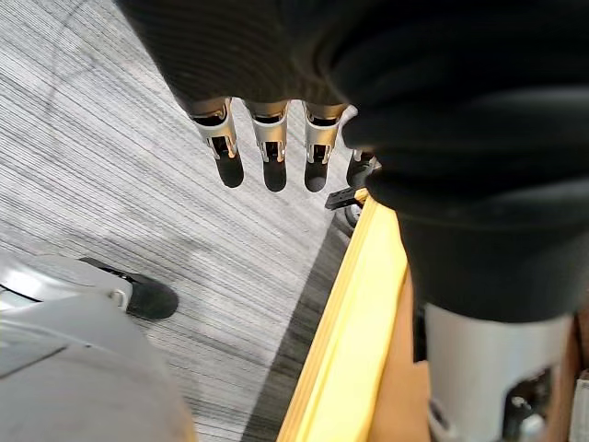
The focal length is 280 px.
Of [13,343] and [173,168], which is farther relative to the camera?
[173,168]

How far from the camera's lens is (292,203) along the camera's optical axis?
72.2 centimetres

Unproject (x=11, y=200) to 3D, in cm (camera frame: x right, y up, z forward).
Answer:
(-45.2, 4.3, 42.9)

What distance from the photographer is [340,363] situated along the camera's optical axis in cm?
50.3

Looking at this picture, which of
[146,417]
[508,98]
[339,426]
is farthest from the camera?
[339,426]

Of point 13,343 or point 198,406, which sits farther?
point 198,406

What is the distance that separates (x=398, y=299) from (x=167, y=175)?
1.829 feet

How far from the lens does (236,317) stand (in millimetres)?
603

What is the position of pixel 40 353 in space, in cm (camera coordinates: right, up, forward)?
(-11.0, -5.3, 11.6)

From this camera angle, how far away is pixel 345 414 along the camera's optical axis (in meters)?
0.496

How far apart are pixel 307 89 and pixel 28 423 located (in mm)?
127

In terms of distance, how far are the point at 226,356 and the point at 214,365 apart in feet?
0.090

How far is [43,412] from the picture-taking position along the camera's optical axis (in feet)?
0.276

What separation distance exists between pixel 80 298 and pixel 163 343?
0.360 metres

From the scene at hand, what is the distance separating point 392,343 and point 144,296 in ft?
1.624

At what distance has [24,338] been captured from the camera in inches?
4.92

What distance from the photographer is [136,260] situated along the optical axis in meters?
0.511

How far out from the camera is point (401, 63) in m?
0.047

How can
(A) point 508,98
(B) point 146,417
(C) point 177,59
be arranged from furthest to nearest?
(B) point 146,417 → (C) point 177,59 → (A) point 508,98

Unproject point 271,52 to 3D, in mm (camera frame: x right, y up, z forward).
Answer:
(-7, 42, 66)

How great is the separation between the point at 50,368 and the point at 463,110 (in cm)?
15.7

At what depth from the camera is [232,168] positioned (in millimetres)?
172

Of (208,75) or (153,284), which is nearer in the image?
(208,75)
